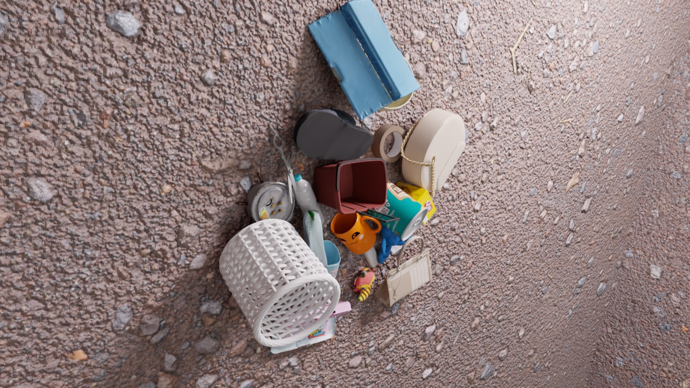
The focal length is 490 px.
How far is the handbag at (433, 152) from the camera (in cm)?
130.7
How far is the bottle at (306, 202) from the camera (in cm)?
112.5
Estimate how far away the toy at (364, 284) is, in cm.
133.2
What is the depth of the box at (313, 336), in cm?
123.1
